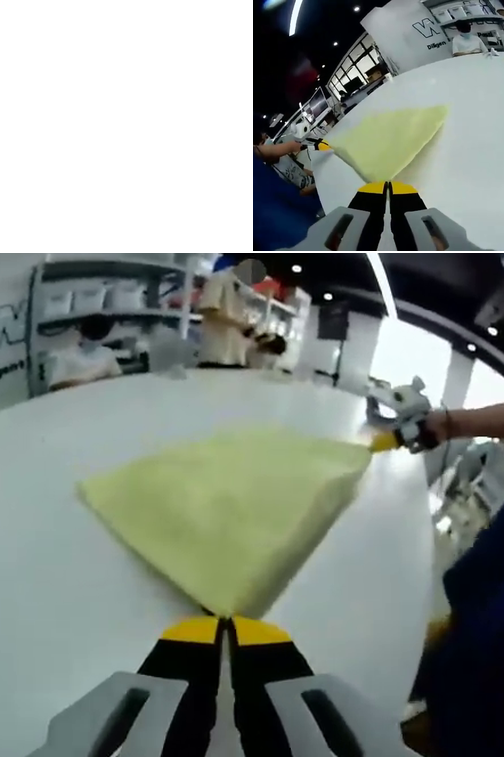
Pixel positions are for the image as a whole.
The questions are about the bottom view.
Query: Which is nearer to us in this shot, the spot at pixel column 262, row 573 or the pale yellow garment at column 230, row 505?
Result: spot at pixel column 262, row 573
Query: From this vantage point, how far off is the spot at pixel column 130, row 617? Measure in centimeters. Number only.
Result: 13.0
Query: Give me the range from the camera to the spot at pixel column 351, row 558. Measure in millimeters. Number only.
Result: 216
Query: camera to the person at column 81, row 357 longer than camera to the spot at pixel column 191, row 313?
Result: no
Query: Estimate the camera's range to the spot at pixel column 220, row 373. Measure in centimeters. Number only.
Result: 115.0
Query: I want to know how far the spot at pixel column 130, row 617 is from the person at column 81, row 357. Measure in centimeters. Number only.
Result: 177.6
